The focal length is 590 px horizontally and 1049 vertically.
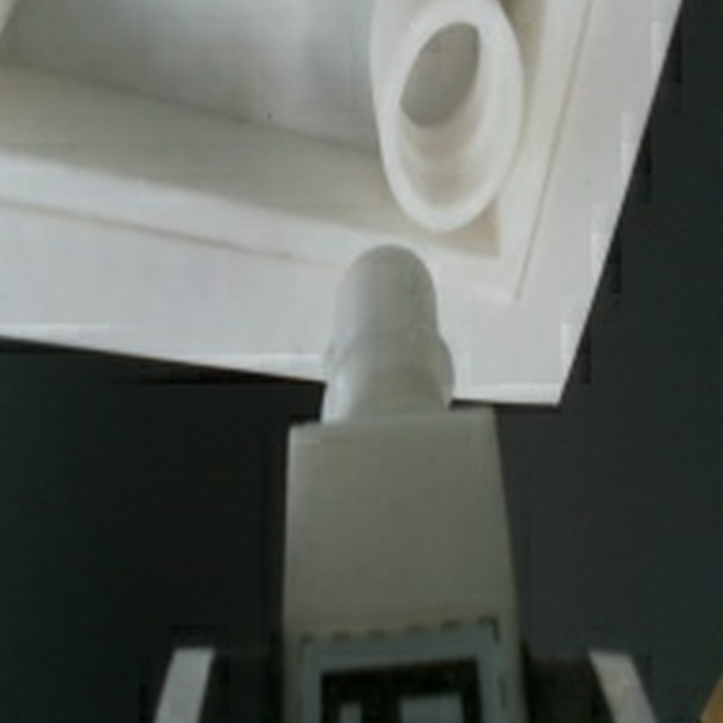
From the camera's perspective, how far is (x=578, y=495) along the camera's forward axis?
22.8 centimetres

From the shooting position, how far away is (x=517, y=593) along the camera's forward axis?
9.56 inches

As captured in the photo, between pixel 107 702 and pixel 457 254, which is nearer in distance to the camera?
pixel 457 254

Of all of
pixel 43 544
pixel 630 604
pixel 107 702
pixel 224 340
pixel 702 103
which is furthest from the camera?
pixel 630 604

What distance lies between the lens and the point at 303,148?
0.158 m

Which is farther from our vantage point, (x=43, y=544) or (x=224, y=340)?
(x=43, y=544)

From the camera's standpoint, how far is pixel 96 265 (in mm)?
140

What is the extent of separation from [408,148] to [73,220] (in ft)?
0.261

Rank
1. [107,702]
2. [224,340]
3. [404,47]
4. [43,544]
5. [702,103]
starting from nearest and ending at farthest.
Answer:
[404,47], [224,340], [702,103], [43,544], [107,702]

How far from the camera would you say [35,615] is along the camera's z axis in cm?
21.4

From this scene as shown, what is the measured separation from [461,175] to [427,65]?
0.070 ft

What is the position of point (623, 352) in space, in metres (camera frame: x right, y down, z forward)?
(0.090, -0.002, 0.206)

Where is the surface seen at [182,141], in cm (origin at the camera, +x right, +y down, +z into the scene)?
(-4.4, -3.0, 14.6)

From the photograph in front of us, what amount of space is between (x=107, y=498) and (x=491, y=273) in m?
0.133

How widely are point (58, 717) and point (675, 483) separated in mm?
248

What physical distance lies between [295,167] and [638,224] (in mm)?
109

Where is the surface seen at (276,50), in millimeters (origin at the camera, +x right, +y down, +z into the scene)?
(-22, -45, 153)

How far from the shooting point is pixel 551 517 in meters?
0.230

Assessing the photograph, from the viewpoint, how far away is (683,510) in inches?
9.40

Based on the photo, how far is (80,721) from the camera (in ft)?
0.776

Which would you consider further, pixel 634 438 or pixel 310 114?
pixel 634 438

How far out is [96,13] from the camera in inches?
5.70

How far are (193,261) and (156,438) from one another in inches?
2.49
